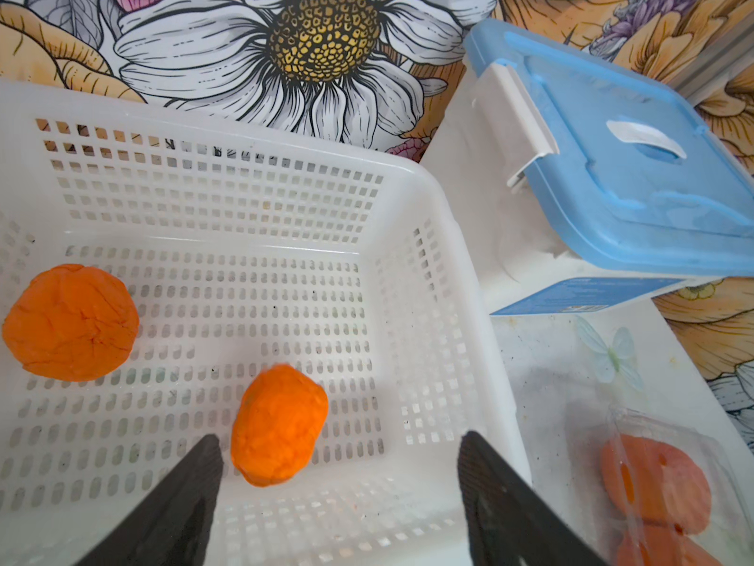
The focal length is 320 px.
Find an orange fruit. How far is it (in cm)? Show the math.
Location: (655, 484)
Opposite edges: (644, 520), (668, 444)
Span in the image = √((668 − 644)² + (520 − 444)²) = 80 px
Physical span ≈ 6.8 cm
Depth = focal length × physical span ÷ span in the image = 320 × 6.8 ÷ 80 = 27.2 cm
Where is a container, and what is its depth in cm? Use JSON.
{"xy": [608, 207], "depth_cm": 21.8}
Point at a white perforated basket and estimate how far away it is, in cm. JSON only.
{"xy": [283, 247], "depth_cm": 32.6}
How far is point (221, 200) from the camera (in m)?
0.28
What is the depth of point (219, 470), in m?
0.10
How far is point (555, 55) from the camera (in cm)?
32.6
